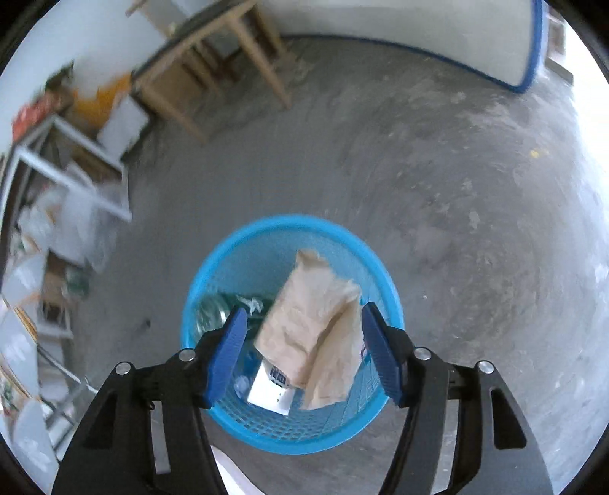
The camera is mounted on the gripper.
What depth would a depth sensor at the camera report for the spot at [133, 308]?
Answer:
around 63.5 cm
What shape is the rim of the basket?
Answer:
Round
Which sits further from the lens, the spot at [326, 180] or the concrete floor at pixel [438, 190]?
Answer:
the spot at [326, 180]
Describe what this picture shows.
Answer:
A gripper with black arms and blue pads is positioned over a blue mesh basket holding crumpled brown paper, a white box and a greenish clear item. The basket sits on a smooth grey floor. Wooden legs of a piece of furniture are near the top, and a metal rack and assorted clutter are along the left.
What depth does the camera see the spot at [319, 158] at?
Answer:
around 52.2 cm
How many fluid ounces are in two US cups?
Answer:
16 fluid ounces
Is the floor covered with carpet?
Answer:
No, it's bare.
What's the z-distance of the point at pixel [270, 392] from the camera?
Answer:
around 19.3 cm
